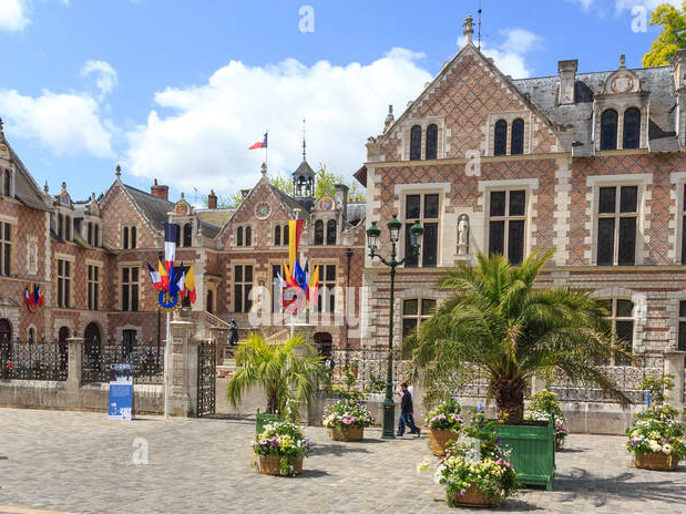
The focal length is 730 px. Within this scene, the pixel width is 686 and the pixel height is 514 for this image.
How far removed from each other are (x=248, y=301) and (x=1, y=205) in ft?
52.1

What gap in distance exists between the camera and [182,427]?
67.1 feet

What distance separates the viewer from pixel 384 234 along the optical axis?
113 feet

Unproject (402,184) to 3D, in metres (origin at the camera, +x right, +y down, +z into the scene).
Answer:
(2.52, -2.99, 32.43)

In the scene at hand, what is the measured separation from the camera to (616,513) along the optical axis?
35.9 feet

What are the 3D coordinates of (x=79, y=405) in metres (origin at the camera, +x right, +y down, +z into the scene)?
(-9.00, 5.08, 24.12)

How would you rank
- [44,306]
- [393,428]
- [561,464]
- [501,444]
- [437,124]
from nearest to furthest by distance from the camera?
[501,444] < [561,464] < [393,428] < [437,124] < [44,306]

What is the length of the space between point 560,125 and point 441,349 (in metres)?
20.2

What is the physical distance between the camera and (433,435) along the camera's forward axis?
54.5 feet

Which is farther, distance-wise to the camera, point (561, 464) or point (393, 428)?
point (393, 428)

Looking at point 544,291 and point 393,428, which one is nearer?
point 544,291

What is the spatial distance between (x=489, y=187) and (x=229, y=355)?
12716 millimetres

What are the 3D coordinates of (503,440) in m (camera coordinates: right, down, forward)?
(2.84, 3.26, 12.79)

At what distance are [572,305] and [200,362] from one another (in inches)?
540

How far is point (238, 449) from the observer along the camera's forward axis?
54.5ft

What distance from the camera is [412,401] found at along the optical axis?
21031 mm

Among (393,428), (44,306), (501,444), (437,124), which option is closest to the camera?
(501,444)

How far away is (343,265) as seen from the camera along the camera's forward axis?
45831 millimetres

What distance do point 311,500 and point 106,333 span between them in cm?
4153

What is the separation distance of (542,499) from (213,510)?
5492 mm

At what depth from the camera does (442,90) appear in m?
32.2

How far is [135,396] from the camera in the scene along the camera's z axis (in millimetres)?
23576

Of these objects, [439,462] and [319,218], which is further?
[319,218]
